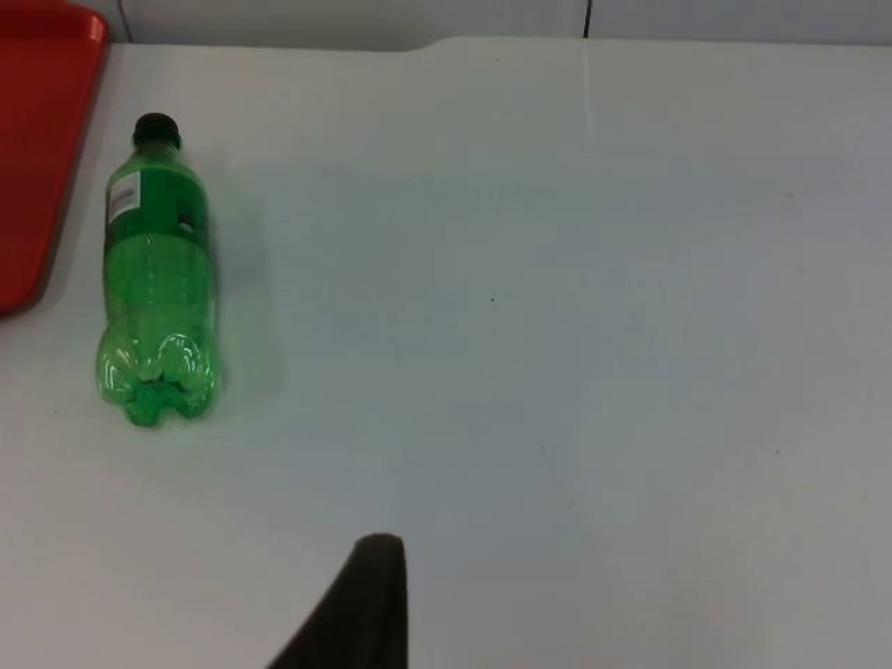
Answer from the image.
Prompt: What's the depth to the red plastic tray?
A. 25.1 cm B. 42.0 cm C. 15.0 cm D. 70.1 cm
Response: D

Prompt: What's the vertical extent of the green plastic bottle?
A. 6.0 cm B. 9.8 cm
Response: A

